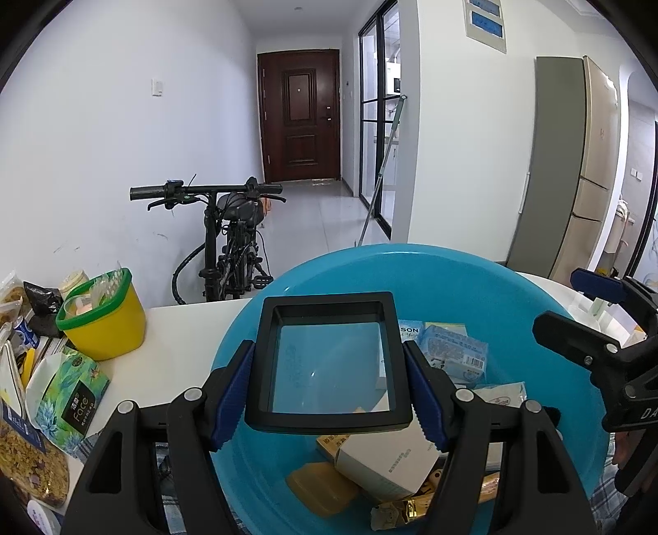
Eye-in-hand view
[request] Hey, which is nearer the camera, the surface at (281, 224) or the surface at (312, 447)? Tell me briefly.
[reply] The surface at (312, 447) is closest.
[request] Figure out the depth difference between the surface at (252, 151) and the closer surface at (265, 382)
Tell me briefly.
[reply] I'd say 106.5 inches.
[request] Between the surface at (281, 224) and the surface at (258, 340), what's the distance? Tell me briefly.
[reply] approx 99.4 inches
[request] Please compare the surface at (258, 340) and the surface at (250, 114) and say which is nearer to the camera. Tell me briefly.
[reply] The surface at (258, 340) is closer.
[request] Straight-line distance, the surface at (250, 114) to the surface at (355, 485)? Tell me briefly.
[reply] Estimated: 133.3 inches.
